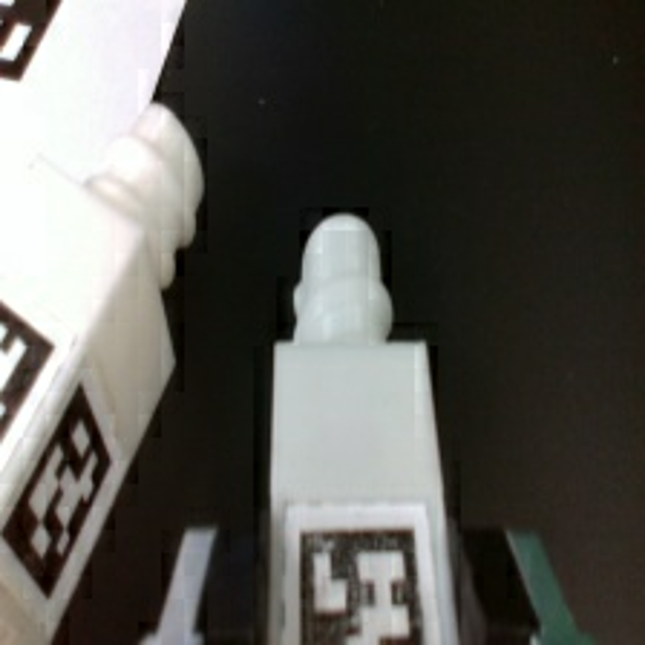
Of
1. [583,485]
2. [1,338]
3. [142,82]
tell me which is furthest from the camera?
[142,82]

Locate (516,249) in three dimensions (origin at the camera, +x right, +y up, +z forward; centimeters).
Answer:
(5.8, 1.2, 14.0)

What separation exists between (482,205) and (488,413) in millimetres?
44

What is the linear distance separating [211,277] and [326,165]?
4.3 cm

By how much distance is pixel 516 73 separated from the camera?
0.17 meters

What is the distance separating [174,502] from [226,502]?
0.01m

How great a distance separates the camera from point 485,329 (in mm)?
129

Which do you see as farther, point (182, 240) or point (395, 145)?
point (395, 145)

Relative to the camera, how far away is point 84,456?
94 mm

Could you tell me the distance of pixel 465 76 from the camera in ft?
0.55

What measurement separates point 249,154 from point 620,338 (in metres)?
0.12

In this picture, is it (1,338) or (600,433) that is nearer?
(1,338)

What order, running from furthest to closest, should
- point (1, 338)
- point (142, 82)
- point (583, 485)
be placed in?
point (142, 82) → point (583, 485) → point (1, 338)

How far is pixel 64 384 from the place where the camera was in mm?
86

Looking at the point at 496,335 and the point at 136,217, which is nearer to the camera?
the point at 136,217

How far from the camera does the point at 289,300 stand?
0.423ft

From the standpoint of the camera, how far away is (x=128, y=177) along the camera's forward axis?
11.0 cm

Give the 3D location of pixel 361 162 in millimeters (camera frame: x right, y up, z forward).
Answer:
(11, 29, 150)

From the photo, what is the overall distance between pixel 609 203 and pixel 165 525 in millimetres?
144

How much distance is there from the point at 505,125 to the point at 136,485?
0.13 m

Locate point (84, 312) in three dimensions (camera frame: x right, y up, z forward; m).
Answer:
(-0.048, 0.001, 0.090)

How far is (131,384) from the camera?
10.3cm

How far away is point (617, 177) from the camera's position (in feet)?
0.50
